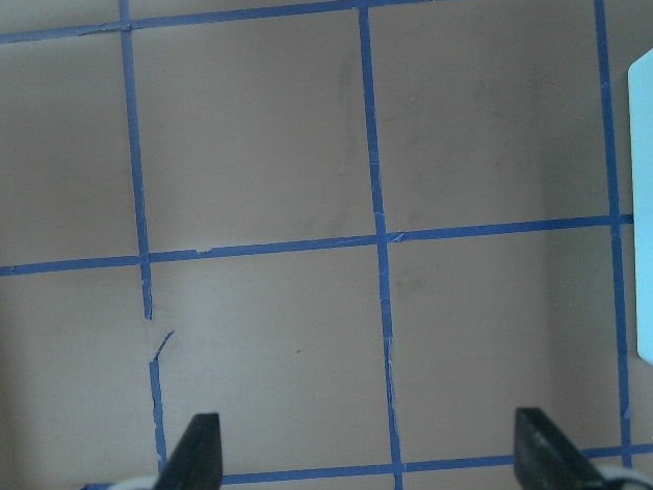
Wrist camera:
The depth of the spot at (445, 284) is 495 millimeters.
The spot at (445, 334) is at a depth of 498 millimeters.
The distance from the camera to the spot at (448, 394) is 501 millimeters.
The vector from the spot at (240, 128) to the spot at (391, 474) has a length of 395 millimeters.
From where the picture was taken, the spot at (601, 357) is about 494 millimeters away.
